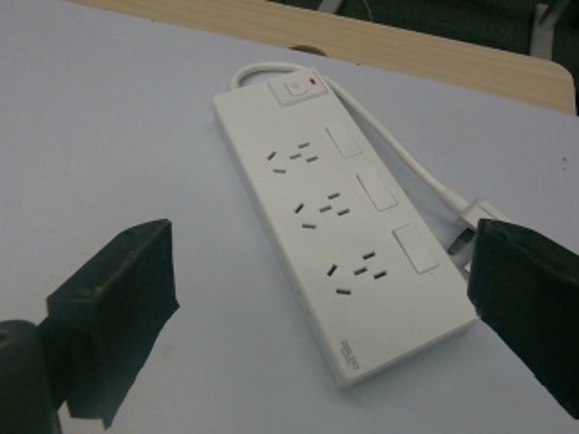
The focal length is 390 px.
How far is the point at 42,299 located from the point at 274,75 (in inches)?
9.41

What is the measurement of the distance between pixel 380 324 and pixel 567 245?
0.15 meters

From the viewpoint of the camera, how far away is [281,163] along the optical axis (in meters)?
0.26

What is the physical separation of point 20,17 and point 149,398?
0.38 meters

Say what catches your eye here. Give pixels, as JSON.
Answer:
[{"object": "plug", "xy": [467, 232]}, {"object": "white cable", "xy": [409, 163]}]

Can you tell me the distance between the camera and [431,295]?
0.21 meters

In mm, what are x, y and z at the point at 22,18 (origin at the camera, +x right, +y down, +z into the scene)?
(-257, -191, 372)

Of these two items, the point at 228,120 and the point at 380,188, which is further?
the point at 228,120

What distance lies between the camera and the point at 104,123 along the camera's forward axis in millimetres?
304

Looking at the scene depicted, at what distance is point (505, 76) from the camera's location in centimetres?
37.1

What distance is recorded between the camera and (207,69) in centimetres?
33.7

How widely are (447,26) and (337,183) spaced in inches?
57.91

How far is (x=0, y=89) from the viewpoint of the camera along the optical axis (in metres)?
0.32

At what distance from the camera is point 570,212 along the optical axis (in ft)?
0.89

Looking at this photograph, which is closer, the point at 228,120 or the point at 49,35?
the point at 228,120

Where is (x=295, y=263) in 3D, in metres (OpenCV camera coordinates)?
(0.004, 0.026, 0.221)

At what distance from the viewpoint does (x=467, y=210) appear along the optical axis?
233 mm

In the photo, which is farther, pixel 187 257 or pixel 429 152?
pixel 429 152
